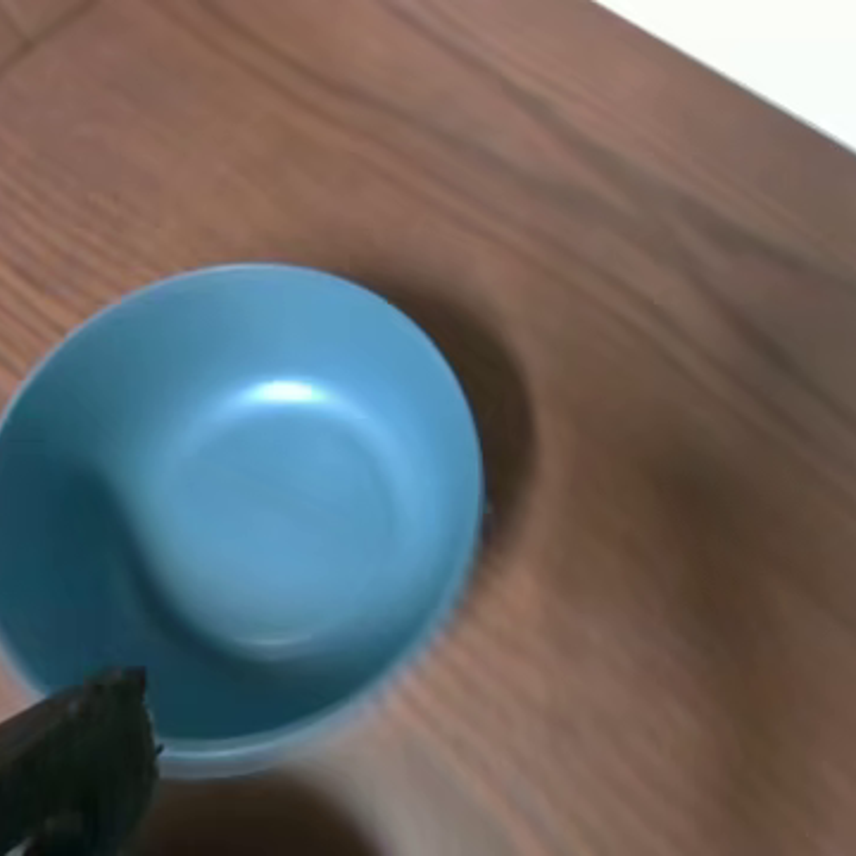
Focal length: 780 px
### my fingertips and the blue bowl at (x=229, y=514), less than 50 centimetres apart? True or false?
true

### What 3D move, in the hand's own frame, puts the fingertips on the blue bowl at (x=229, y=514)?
left by 11.2 centimetres, down by 9.6 centimetres, forward by 19.4 centimetres

